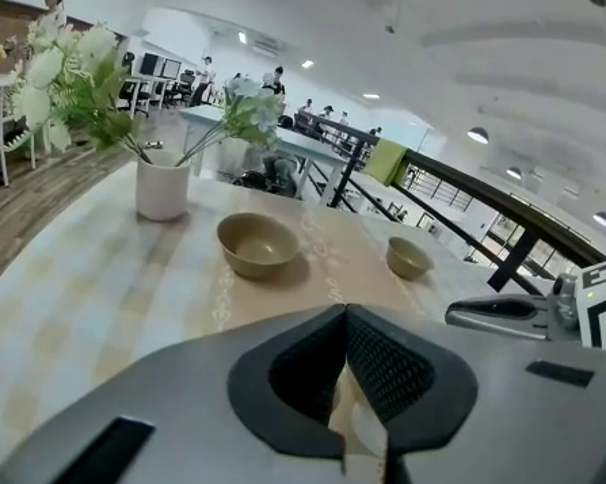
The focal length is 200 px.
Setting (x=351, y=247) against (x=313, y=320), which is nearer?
(x=313, y=320)

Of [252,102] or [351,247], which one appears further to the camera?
[351,247]

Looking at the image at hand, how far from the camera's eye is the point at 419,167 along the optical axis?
90.7cm

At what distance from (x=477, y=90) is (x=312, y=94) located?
386.7 cm

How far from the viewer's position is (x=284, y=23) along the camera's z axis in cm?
236.9

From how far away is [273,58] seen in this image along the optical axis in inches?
151.13

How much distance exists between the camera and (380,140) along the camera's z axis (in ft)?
3.86

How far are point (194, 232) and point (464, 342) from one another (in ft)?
1.11

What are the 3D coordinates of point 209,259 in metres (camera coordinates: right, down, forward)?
(-0.127, 0.026, 0.276)

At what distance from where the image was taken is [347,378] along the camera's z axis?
0.20 meters

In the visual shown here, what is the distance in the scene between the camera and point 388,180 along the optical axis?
108.0 centimetres

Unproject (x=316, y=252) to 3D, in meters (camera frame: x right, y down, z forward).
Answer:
(0.024, 0.020, 0.372)

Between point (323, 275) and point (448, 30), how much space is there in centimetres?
437.4

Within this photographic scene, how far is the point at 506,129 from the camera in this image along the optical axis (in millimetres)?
2945

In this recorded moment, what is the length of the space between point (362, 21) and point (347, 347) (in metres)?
4.57

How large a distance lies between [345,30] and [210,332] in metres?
4.46

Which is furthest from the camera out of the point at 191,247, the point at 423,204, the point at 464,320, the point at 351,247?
the point at 423,204

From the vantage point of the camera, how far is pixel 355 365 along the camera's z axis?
9.6cm

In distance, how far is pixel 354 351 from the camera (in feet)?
0.32

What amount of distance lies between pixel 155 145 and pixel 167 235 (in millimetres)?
2828

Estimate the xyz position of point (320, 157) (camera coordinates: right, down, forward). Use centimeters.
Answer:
(11.1, -58.0, 133.1)

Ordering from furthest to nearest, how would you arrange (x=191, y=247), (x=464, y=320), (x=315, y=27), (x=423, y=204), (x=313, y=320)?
1. (x=315, y=27)
2. (x=423, y=204)
3. (x=191, y=247)
4. (x=464, y=320)
5. (x=313, y=320)

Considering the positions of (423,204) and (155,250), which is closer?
(155,250)
